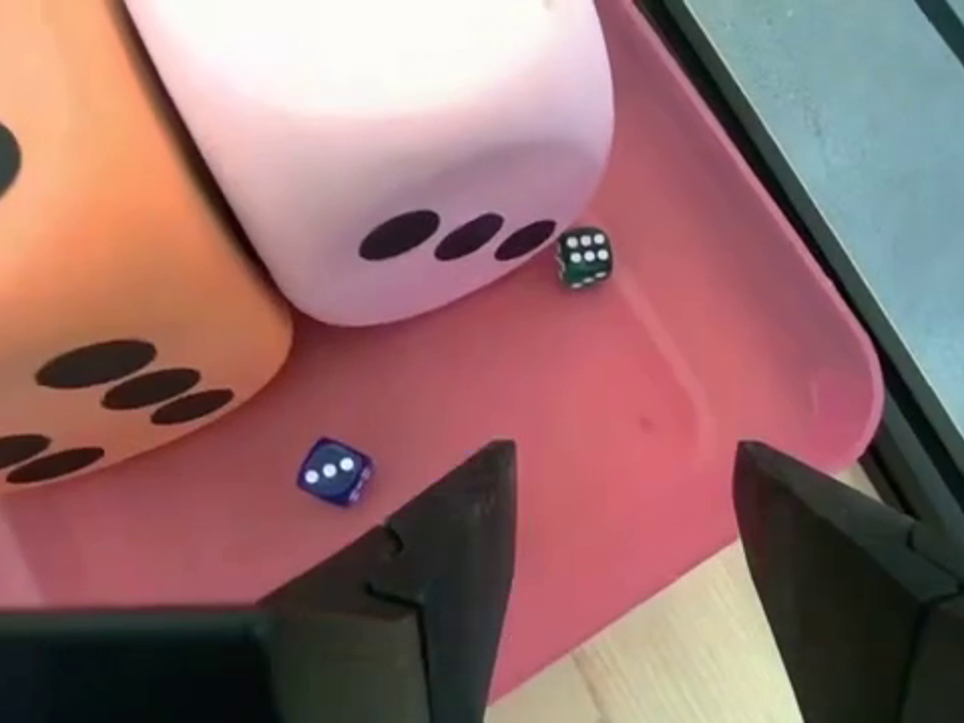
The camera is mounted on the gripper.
Report the distance the small green die seen at column 583, row 244 lies ahead of the fingertips along the gripper's heading. [centimeters] A rough figure will do. Tell me briefly.
That'd be 9 cm.
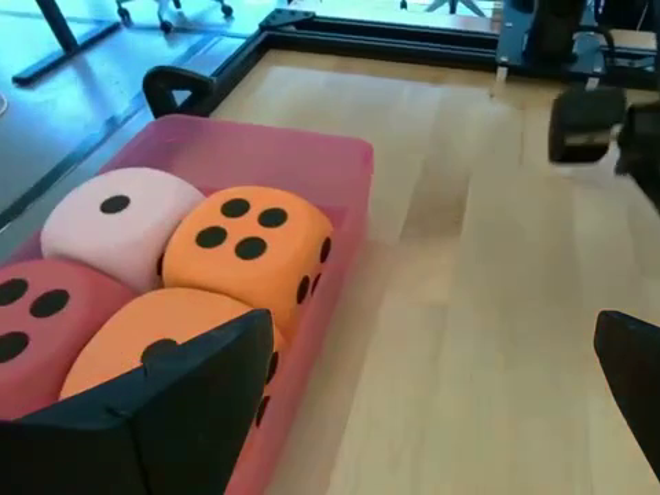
Report the distance the dice seen at column 249, row 248 lies ahead of the fingertips along the gripper's heading. [centimeters] A rough figure will do. Tell me briefly.
That'd be 14 cm.
